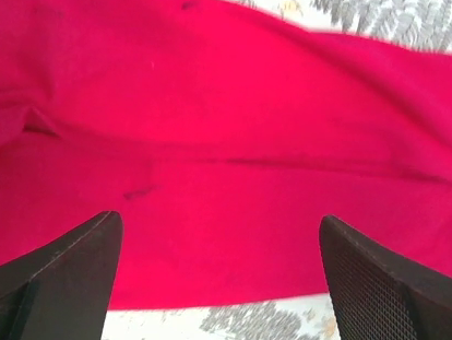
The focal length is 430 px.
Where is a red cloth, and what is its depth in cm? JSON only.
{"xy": [205, 118], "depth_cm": 29.1}
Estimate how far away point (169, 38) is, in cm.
27.3
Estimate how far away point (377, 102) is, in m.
0.342
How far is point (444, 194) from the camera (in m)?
0.388
